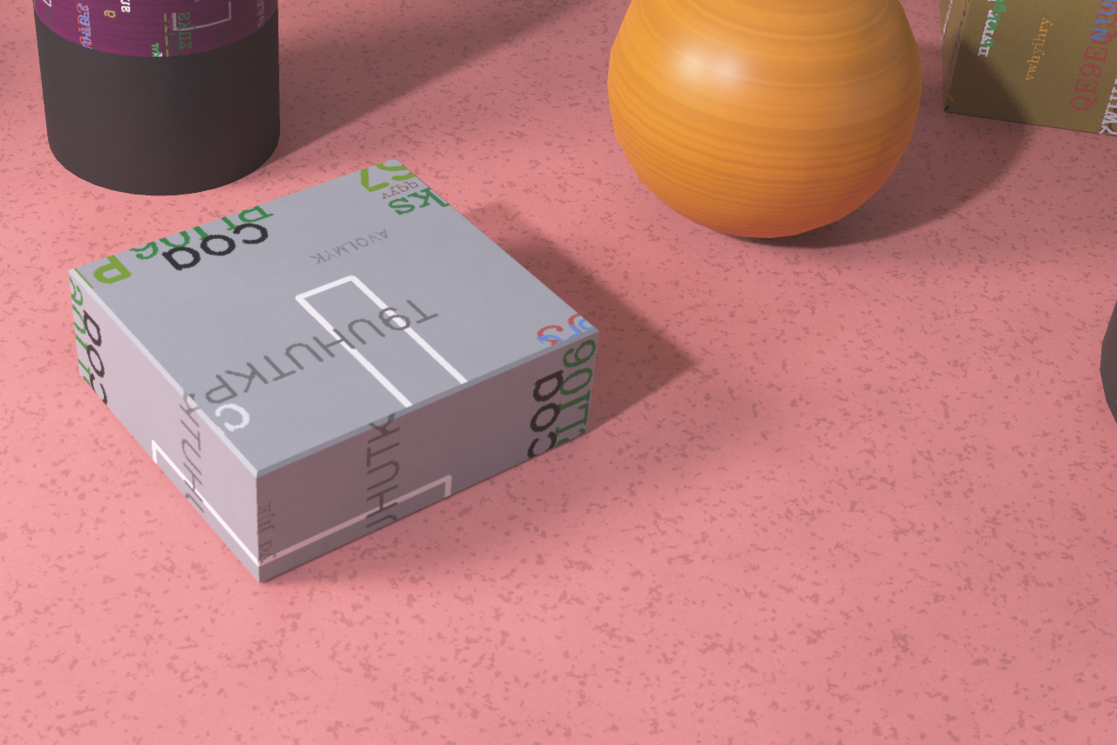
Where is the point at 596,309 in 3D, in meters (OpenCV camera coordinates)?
(0.009, -0.015, 0.452)

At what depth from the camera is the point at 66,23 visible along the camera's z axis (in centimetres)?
44.7

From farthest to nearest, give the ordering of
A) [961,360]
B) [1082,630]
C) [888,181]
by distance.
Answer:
[888,181], [961,360], [1082,630]

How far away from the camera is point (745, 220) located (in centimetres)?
45.4

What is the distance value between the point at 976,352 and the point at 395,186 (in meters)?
0.144

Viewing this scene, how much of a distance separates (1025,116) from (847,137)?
0.377 feet

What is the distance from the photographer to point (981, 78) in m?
0.526

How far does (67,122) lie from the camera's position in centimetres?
46.8

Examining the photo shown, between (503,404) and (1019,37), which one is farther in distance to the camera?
(1019,37)

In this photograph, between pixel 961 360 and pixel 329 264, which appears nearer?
pixel 329 264

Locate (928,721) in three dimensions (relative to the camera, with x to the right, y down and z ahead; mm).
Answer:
(71, 67, 361)

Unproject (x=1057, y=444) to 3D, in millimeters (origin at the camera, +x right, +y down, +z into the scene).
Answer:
(113, 16, 427)

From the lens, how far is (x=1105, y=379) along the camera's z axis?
0.437m

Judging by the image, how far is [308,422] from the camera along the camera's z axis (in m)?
0.367

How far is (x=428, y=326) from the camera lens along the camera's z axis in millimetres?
393

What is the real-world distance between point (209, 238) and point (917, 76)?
0.174 metres

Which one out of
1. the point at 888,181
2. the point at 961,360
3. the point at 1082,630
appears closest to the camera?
the point at 1082,630

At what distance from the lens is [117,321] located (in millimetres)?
387

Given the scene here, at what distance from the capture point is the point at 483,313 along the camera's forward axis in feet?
1.305

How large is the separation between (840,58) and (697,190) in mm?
46

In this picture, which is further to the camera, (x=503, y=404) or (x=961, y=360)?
(x=961, y=360)

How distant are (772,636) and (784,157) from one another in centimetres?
12.0

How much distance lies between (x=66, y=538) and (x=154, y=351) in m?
0.042
